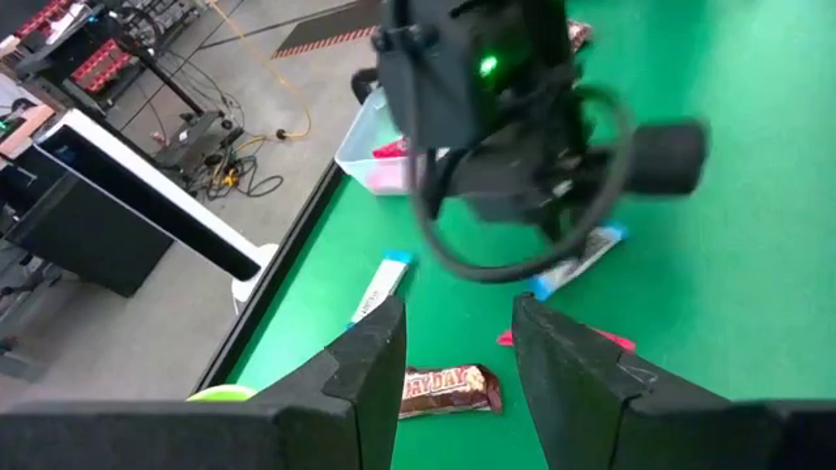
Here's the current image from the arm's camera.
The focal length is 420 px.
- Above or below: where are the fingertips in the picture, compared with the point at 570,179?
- below
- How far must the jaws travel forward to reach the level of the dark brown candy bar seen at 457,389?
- roughly 15.3 centimetres
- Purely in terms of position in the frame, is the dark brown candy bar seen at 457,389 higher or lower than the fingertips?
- lower
